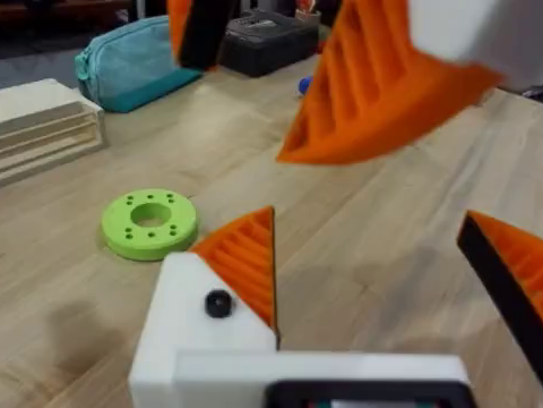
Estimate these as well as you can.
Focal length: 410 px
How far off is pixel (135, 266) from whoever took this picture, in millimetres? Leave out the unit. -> 368
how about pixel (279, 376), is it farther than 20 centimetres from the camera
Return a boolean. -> False
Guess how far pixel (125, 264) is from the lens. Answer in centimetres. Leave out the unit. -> 36.8
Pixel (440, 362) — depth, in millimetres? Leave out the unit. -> 100
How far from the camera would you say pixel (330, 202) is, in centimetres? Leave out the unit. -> 48.0
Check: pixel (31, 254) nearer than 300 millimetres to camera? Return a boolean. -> False
